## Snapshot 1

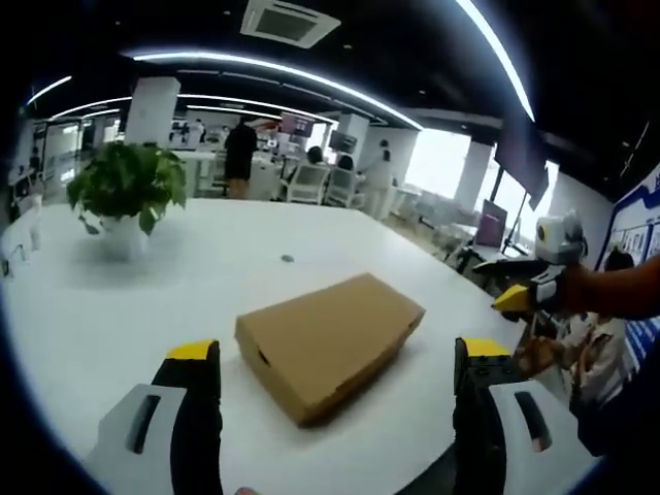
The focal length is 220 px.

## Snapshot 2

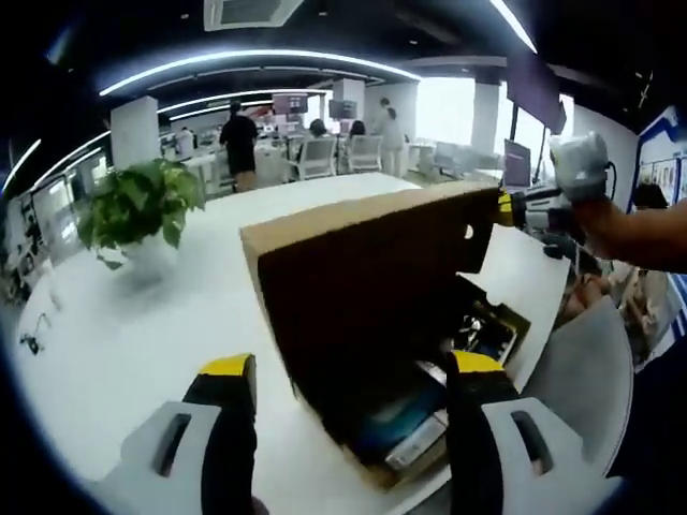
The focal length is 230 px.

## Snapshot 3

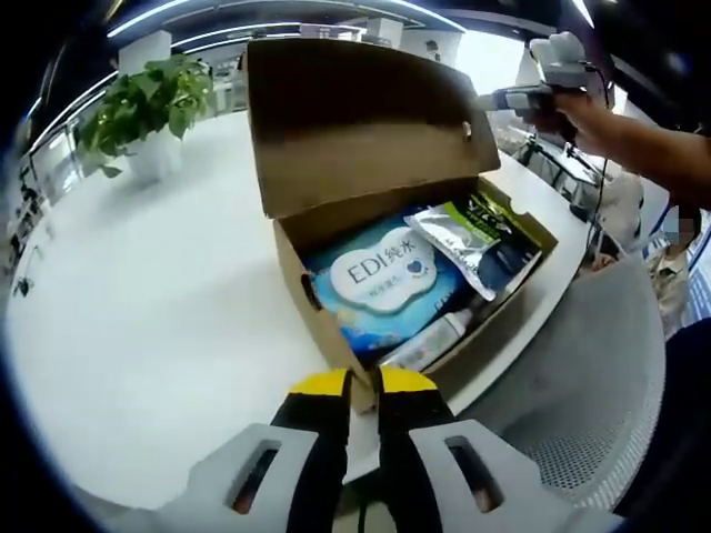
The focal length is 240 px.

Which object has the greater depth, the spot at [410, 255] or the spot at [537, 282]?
The spot at [537, 282].
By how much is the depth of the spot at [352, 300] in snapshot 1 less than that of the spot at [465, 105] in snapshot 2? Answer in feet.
11.1 feet.
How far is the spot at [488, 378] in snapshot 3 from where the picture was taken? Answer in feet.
0.7 feet.
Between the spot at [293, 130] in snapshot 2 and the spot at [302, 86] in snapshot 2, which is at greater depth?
The spot at [302, 86] in snapshot 2.
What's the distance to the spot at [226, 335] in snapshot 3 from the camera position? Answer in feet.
0.6 feet.
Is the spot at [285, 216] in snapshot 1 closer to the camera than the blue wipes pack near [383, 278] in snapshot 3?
No.
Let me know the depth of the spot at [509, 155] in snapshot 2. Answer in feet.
2.5 feet.
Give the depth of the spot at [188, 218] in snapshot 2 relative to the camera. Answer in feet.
2.4 feet.
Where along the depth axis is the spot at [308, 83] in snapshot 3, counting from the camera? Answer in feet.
0.5 feet.
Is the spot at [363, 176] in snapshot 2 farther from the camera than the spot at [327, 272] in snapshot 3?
Yes.
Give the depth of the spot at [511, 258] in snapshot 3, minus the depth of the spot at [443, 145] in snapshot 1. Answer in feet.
-14.4 feet.
